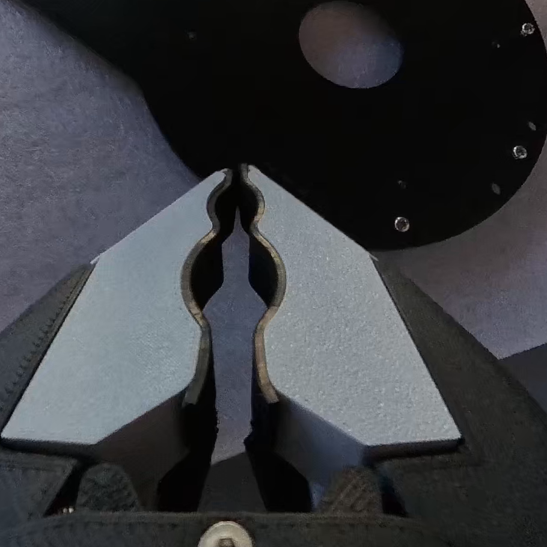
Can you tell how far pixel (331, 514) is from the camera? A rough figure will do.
6 centimeters
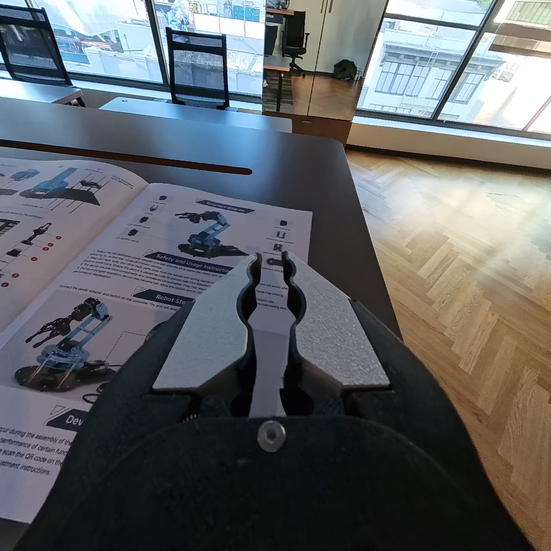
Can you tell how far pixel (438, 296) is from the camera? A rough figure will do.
155 centimeters
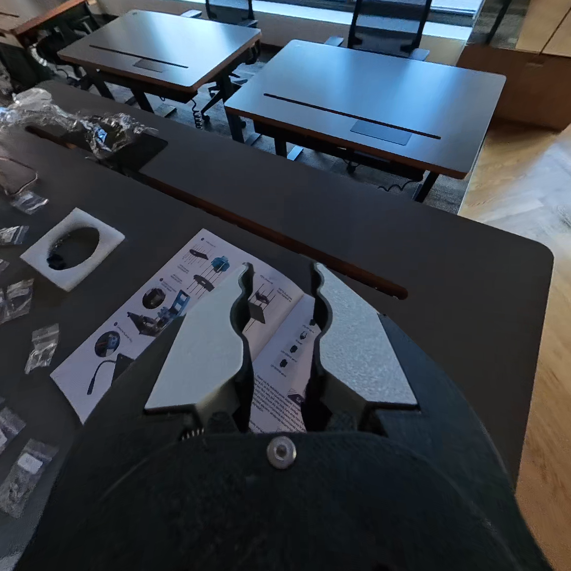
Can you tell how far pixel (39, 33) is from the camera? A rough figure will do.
187 centimeters
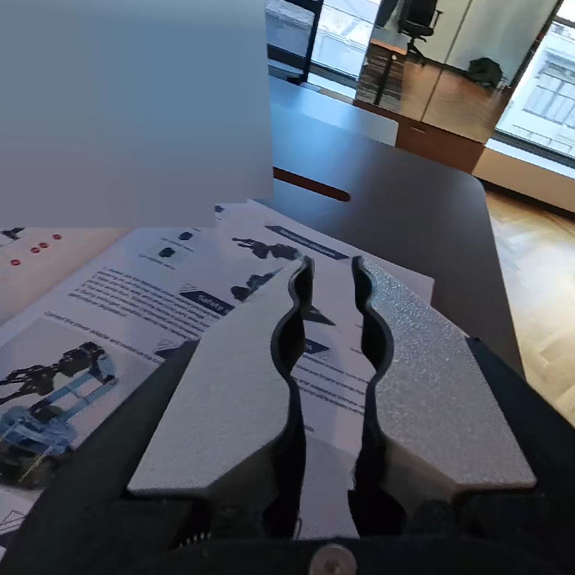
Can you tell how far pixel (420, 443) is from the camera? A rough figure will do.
7 centimeters
